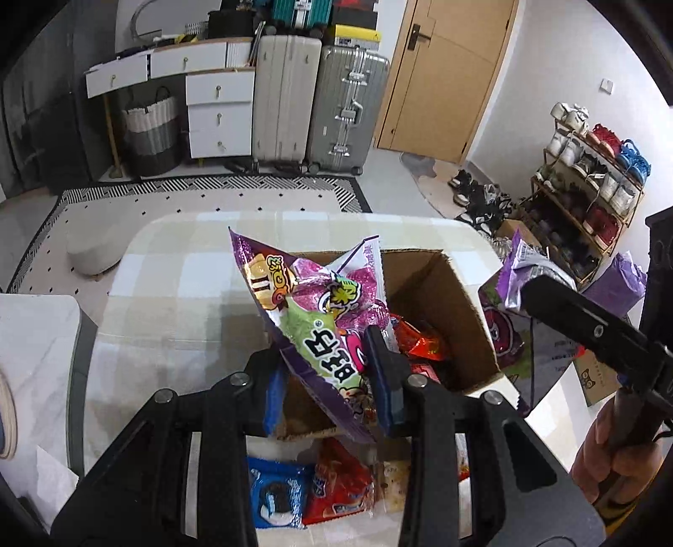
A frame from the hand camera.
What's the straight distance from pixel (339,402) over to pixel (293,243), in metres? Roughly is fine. 0.33
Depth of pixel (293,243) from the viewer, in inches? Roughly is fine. 16
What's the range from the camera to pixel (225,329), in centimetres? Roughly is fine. 29
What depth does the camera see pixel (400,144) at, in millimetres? 1864
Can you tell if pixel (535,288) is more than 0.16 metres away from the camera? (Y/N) N
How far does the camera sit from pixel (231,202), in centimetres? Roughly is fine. 112
